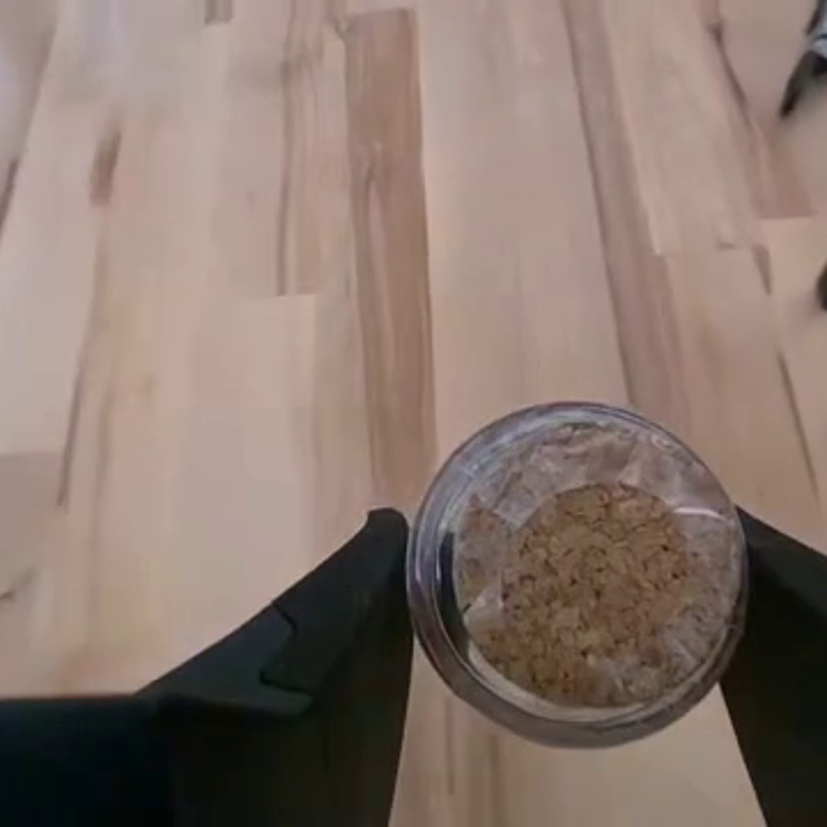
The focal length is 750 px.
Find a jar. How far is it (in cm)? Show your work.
Position in the image: (557, 449)
Edge pixels: (576, 405), (576, 745)
Size in pixels = 745 - 405 = 340 px
Physical size ≈ 3.8 cm
Distance = focal length * physical size / size in pixels = 750 * 3.8 / 340 = 8.4 cm
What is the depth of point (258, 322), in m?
0.288
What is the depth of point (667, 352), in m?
0.275
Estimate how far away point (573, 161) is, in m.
0.315
